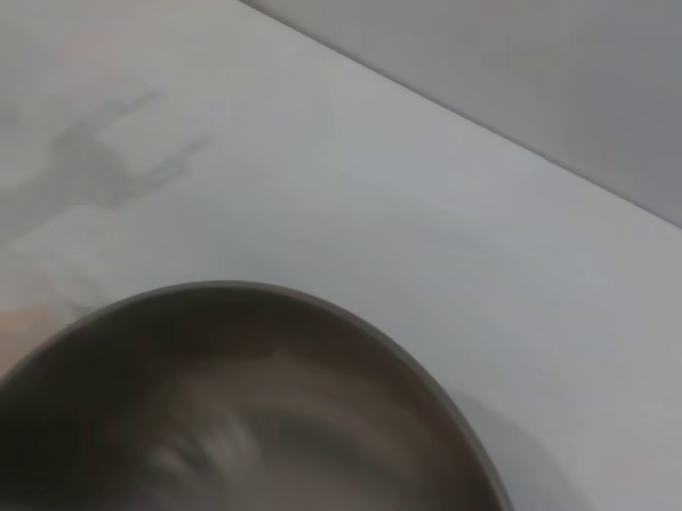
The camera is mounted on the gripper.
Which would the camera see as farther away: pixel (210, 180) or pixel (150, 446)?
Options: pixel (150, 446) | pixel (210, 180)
pixel (210, 180)
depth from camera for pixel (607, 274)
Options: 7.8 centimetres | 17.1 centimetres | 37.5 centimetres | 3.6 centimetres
37.5 centimetres
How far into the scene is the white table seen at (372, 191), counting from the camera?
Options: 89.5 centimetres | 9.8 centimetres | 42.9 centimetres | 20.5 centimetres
42.9 centimetres
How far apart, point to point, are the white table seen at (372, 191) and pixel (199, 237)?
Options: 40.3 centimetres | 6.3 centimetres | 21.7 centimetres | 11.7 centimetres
11.7 centimetres
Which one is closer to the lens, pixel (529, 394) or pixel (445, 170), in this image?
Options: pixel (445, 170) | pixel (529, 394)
pixel (529, 394)
